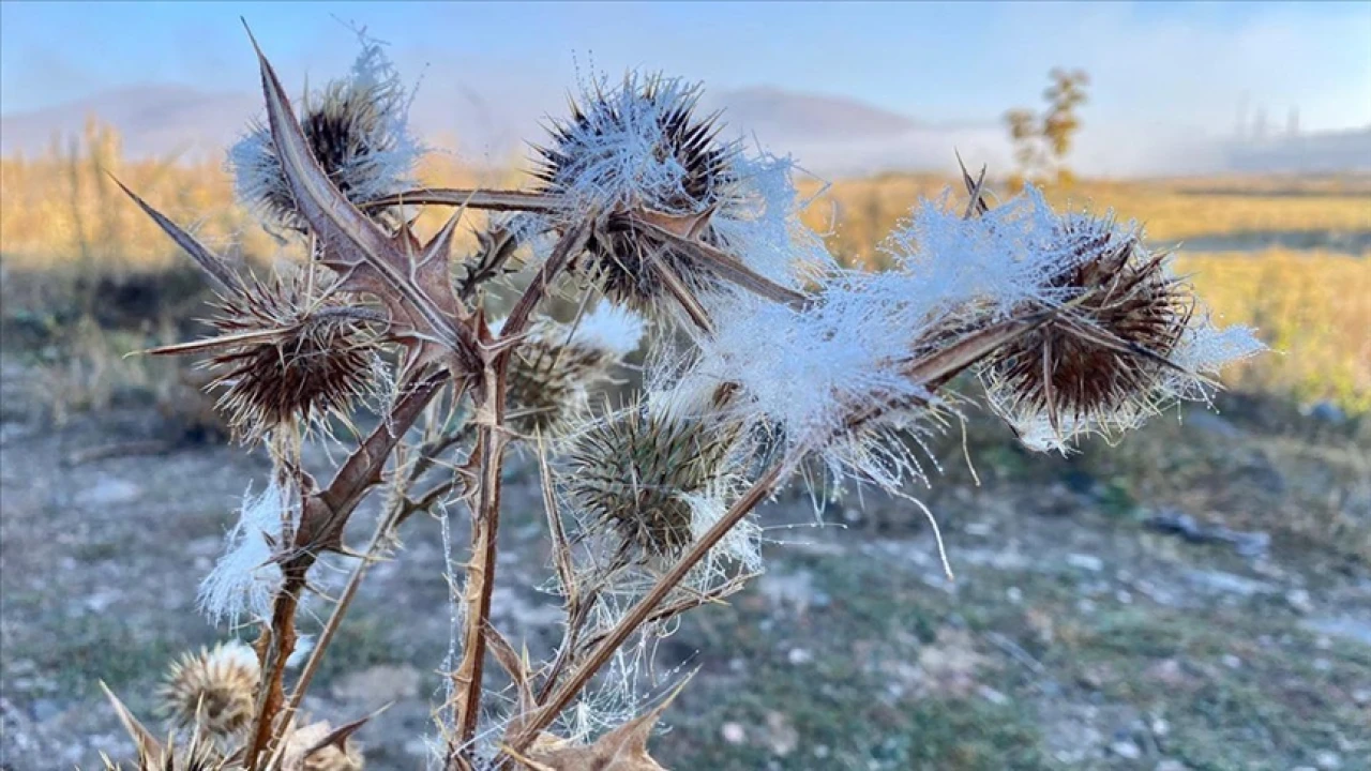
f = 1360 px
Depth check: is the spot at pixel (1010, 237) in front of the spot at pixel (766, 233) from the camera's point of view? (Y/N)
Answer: Y
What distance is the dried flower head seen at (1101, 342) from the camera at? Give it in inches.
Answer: 9 inches
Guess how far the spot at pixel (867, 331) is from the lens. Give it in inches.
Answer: 9 inches
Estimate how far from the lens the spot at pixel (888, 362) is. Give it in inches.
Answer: 9 inches
